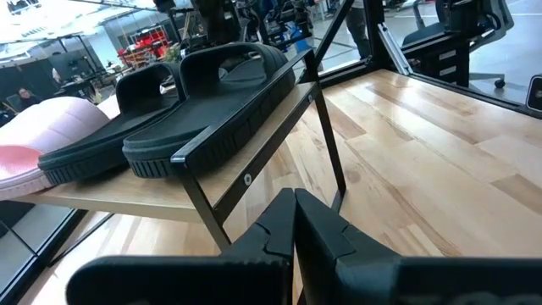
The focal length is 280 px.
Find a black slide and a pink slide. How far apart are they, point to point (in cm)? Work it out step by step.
Black slide: pixel (80, 161), depth ≈ 20.8 cm
Pink slide: pixel (57, 122), depth ≈ 26.5 cm
Offset across the image ≈ 7.3 cm
Depth offset = 26.5 - 20.8 = 5.7 cm
Total distance = sqrt(offset across the image^2 + depth offset^2) = sqrt(7.3^2 + 5.7^2) = 9.3 cm
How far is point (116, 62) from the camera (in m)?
4.219
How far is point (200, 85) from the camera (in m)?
0.280
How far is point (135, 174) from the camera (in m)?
0.172
